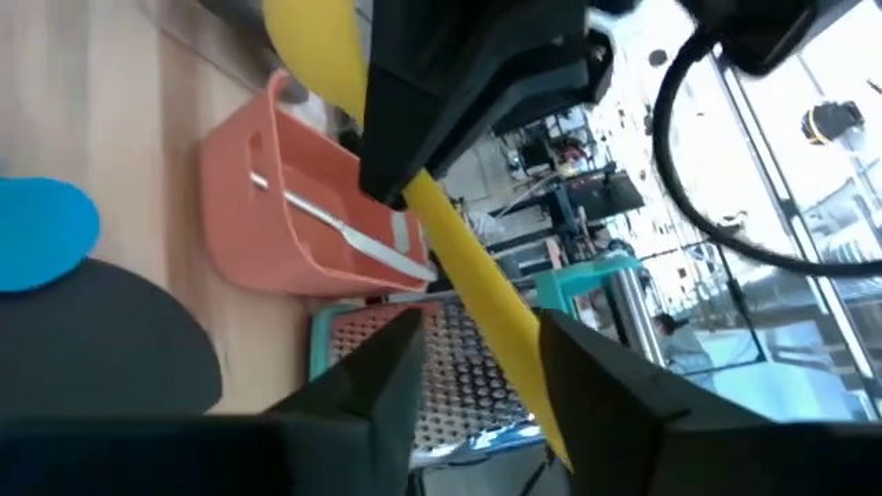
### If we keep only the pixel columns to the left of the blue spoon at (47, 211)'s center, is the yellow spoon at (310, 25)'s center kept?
no

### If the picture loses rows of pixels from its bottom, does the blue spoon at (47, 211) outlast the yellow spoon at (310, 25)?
no

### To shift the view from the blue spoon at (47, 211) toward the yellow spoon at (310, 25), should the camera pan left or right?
right

